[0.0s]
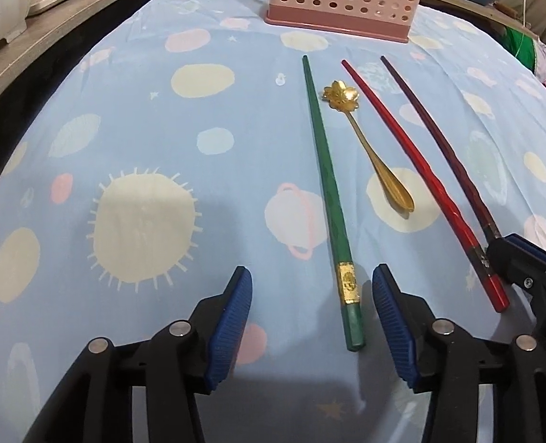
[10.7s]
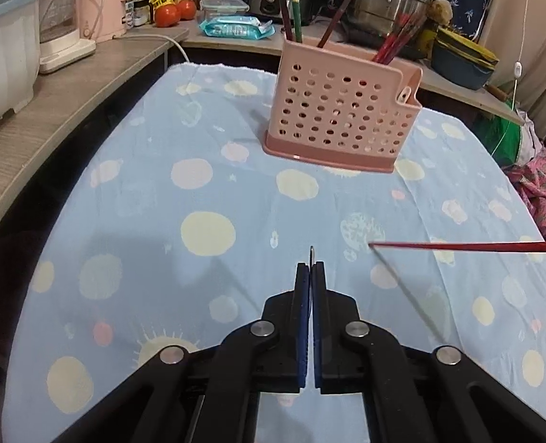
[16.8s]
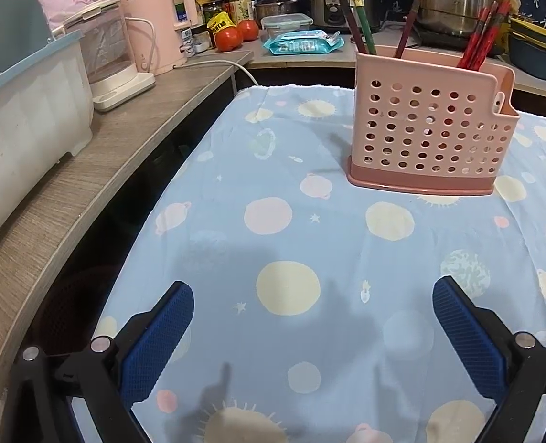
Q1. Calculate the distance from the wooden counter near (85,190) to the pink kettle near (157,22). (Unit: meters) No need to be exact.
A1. approx. 0.47 m

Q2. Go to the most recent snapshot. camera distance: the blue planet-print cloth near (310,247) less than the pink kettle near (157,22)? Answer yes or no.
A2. yes

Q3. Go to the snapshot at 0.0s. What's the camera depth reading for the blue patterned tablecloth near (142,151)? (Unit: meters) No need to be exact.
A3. approx. 0.17 m

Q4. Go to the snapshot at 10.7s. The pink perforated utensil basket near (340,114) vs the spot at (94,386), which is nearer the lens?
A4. the spot at (94,386)

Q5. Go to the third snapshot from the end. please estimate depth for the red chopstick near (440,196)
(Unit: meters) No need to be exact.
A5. approx. 0.15 m

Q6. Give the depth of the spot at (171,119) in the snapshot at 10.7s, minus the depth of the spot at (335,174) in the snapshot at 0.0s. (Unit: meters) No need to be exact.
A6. 0.23 m

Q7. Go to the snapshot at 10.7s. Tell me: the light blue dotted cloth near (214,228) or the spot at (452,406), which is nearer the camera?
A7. the spot at (452,406)

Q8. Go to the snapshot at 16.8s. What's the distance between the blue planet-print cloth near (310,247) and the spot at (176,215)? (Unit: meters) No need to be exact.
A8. approx. 0.15 m

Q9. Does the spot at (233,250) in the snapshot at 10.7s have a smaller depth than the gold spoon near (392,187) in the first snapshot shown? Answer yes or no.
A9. no

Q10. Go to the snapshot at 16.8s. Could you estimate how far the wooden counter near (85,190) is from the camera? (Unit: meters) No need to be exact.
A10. approx. 0.31 m

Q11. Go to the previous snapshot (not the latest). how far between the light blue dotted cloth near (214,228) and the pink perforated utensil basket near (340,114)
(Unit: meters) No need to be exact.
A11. approx. 0.19 m

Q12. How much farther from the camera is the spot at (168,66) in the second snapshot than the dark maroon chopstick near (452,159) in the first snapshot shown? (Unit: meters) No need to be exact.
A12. 0.41 m

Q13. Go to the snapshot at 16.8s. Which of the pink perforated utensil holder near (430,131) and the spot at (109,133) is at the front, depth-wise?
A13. the pink perforated utensil holder near (430,131)

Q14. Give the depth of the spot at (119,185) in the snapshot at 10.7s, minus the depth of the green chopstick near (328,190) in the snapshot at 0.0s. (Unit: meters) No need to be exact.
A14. 0.14 m

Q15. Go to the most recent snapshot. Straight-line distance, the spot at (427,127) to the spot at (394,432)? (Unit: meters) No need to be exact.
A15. approx. 0.27 m

